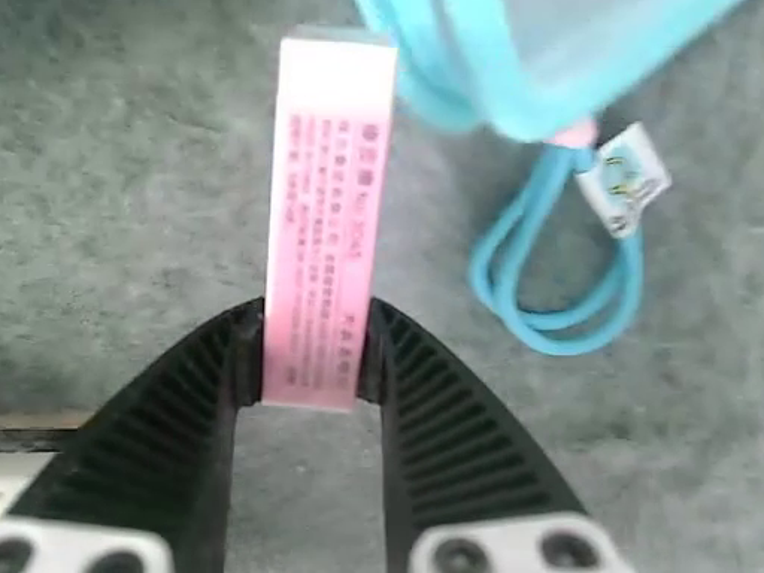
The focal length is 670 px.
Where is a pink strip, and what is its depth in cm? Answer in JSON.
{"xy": [332, 185], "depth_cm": 11.0}
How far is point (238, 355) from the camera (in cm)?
11.7
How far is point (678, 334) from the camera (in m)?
0.247
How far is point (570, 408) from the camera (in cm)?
25.4
